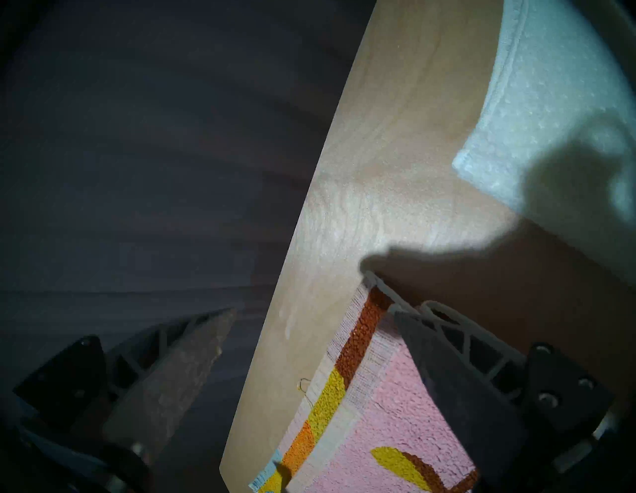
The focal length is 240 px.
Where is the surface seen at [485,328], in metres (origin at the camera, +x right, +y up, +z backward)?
(0.097, -0.048, -0.125)

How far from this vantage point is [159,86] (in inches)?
19.62

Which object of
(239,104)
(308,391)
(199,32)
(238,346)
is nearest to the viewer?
(308,391)

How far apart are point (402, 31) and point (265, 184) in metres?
0.680

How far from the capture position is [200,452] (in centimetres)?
126.6

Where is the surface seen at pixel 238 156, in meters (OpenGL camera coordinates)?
(-0.226, 0.264, -0.705)

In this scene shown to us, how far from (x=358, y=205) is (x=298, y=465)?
0.924 ft

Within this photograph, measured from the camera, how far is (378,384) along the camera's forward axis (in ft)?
0.475

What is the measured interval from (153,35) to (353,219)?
64.1 cm

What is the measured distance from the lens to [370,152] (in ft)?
0.629

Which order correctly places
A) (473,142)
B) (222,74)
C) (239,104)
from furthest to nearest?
(239,104), (222,74), (473,142)

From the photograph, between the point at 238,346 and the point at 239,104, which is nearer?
the point at 239,104

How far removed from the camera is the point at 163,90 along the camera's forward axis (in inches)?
20.04

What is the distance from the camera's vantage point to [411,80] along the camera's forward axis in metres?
0.163

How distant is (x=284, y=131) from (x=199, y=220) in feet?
1.273

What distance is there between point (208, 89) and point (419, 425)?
750 millimetres

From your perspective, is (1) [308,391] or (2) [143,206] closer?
(1) [308,391]

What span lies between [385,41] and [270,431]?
452 mm

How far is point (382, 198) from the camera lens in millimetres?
182

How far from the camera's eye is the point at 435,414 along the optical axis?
0.122 metres

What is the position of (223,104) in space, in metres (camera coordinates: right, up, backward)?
(-0.244, 0.375, -0.609)

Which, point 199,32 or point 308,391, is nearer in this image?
point 308,391

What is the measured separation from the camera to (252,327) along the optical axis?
1083 mm
